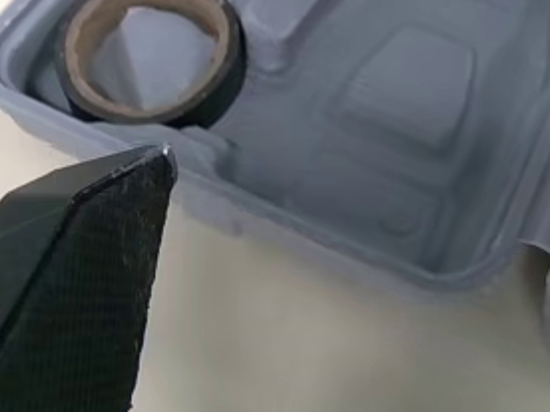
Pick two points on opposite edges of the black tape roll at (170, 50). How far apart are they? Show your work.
Actual span ≈ 4.2 cm
Edge pixels: (54, 50), (244, 50)
Span in the image = 244 - 54 = 190 px
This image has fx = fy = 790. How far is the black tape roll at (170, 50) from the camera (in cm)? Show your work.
Depth = focal length × actual span / span in the image = 790 × 4.2 / 190 = 17.5 cm
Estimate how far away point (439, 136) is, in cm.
17.8
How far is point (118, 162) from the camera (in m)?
0.091
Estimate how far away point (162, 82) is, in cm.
17.6
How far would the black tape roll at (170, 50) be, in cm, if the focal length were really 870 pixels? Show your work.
Depth = focal length × actual span / span in the image = 870 × 4.2 / 190 = 19.2 cm
